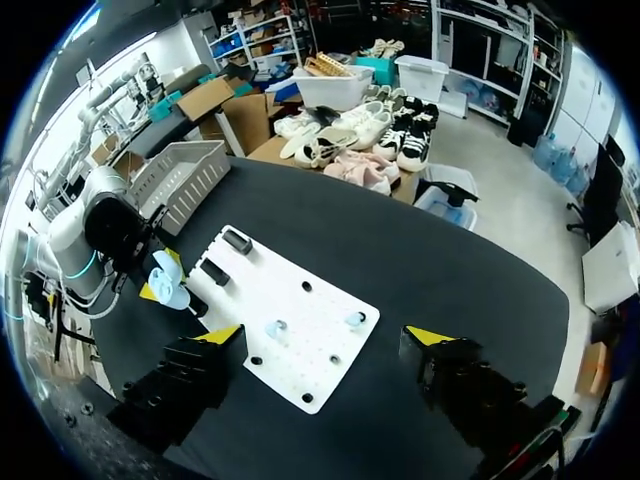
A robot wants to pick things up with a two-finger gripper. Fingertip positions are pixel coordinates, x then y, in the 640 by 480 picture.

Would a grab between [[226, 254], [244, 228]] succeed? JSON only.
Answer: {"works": true}

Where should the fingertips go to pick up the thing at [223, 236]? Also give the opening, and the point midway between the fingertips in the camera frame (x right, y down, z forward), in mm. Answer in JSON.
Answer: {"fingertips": [[233, 256], [248, 234]], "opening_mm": 43, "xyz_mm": [-133, -9, 318]}

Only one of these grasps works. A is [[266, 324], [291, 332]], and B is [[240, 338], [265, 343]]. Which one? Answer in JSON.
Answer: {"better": "A", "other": "misses"}

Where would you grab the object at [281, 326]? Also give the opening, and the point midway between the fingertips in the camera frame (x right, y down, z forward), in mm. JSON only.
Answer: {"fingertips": [[268, 308], [289, 353]], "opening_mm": 67, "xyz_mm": [-58, 99, 246]}

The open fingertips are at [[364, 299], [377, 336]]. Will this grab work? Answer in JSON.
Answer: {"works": false, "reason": "slips"}

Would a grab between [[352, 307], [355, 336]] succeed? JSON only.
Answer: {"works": true}

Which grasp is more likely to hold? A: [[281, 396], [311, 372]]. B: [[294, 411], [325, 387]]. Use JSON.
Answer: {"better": "B", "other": "misses"}

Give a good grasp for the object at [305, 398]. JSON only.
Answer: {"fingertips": [[301, 407], [314, 387]]}

